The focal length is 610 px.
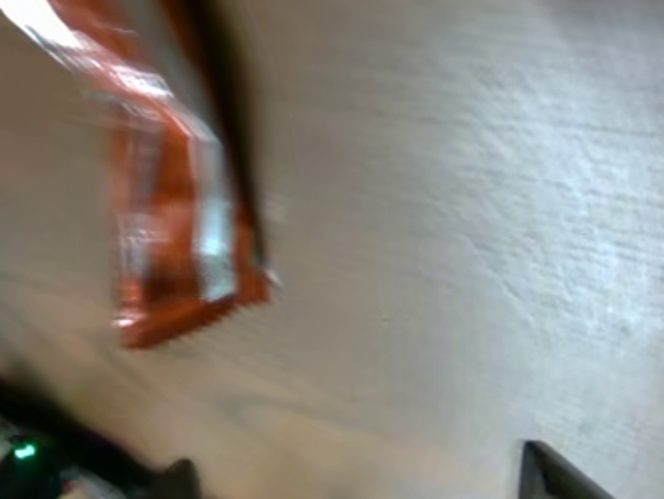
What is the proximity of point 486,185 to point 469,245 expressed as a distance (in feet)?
0.06

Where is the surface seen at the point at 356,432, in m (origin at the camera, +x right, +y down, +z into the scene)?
(0.010, 0.076, 0.250)

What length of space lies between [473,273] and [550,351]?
0.03m

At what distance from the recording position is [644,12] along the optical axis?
0.10 m

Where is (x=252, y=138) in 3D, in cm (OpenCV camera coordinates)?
(-2.2, -3.0, 17.0)

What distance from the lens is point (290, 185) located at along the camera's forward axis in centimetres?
17.5

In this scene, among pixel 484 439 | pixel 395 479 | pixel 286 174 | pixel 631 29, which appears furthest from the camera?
pixel 395 479

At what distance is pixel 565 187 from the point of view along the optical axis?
0.13 m

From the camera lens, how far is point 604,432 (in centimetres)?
16.8

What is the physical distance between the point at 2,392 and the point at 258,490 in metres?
0.32

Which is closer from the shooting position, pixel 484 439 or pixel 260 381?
pixel 484 439

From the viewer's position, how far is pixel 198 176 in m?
0.17

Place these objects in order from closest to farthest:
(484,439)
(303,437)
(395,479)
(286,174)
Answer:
(286,174) → (484,439) → (395,479) → (303,437)

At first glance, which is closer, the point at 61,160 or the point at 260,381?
the point at 61,160

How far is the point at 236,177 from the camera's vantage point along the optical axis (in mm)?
183

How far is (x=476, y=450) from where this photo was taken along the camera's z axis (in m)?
0.21

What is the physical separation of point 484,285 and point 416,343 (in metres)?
0.04

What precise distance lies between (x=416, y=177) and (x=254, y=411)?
183 millimetres

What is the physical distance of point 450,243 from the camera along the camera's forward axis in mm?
156

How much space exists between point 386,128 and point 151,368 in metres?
0.24

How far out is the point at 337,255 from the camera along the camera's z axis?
0.18 metres

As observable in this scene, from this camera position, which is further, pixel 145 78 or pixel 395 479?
pixel 395 479

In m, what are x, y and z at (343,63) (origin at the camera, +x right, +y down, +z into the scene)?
(0.003, -0.042, 0.139)
